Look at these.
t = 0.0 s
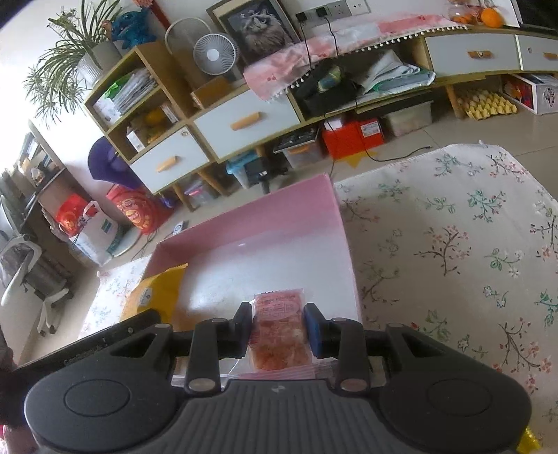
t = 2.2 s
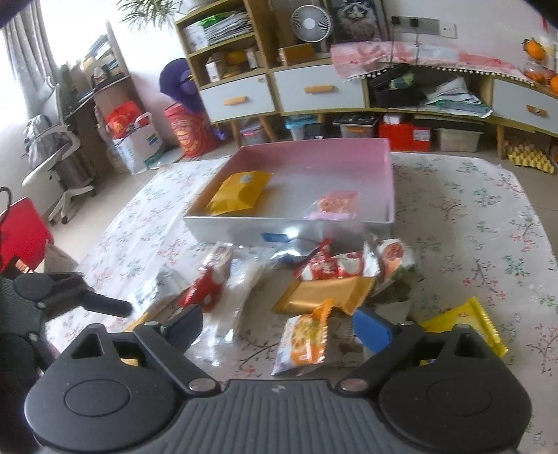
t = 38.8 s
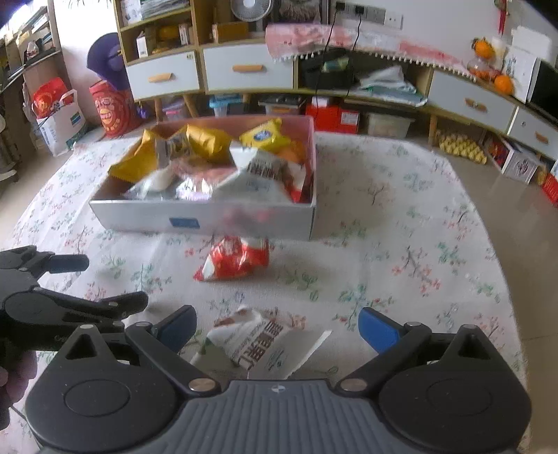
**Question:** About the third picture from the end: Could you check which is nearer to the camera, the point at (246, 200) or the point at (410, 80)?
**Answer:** The point at (410, 80).

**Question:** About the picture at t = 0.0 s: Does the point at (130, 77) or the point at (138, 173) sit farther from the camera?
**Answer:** The point at (138, 173).

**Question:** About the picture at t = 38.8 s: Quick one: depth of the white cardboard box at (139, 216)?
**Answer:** 0.245 meters.

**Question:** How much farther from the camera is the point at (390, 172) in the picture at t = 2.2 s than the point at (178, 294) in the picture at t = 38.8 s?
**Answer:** 0.070 meters.

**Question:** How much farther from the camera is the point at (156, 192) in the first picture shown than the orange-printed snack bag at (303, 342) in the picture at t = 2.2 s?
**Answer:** 0.954 meters.

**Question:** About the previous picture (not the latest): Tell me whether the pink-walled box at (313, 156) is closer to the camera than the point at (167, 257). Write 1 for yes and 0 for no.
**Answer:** 0

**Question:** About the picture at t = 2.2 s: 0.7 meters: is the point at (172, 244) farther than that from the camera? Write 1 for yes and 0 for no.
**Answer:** 0

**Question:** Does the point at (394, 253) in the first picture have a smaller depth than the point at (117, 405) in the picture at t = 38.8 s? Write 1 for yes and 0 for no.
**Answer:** 0

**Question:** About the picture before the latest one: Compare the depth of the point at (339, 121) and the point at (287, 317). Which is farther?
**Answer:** The point at (339, 121).

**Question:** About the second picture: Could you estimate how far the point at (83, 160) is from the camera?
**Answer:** 1.776 meters.

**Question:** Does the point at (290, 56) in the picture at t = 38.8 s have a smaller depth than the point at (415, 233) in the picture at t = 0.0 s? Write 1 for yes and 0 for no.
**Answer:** 0

